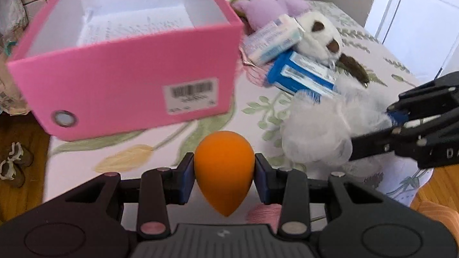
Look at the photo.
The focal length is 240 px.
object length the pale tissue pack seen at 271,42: 0.09 metres.
